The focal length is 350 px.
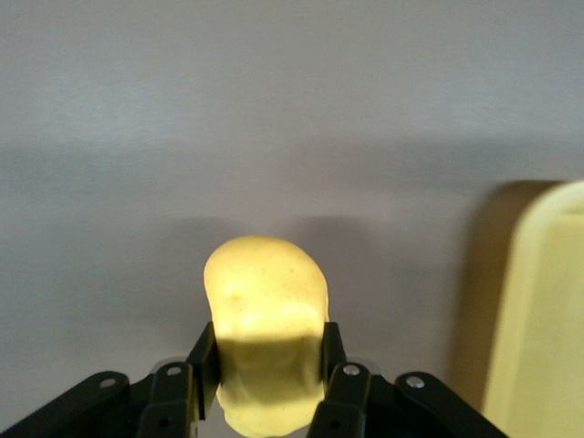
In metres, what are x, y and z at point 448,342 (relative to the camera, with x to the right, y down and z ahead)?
(0.101, 0.079, 0.231)

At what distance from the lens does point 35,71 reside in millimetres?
205

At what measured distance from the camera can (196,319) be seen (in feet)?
0.77

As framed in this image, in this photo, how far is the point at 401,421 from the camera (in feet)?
0.34

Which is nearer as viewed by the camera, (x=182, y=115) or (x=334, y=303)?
(x=182, y=115)

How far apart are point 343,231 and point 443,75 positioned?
10.5 centimetres

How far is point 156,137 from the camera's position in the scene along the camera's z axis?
21.0 cm

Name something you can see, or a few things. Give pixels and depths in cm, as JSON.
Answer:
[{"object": "potato", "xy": [266, 338], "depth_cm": 13.9}]

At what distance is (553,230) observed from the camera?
0.21 m

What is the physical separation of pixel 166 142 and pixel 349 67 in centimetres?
11.5

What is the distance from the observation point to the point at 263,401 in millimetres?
144

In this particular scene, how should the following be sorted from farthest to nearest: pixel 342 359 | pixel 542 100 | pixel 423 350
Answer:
pixel 423 350 → pixel 542 100 → pixel 342 359

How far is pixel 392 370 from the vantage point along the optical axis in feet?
0.78

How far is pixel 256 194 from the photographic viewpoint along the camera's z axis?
216 mm

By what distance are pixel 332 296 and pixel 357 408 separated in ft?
0.45

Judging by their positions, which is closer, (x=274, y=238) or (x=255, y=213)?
(x=274, y=238)

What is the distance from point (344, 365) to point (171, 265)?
5.74 inches

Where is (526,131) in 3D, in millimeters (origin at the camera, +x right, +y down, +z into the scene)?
(133, -52, 202)
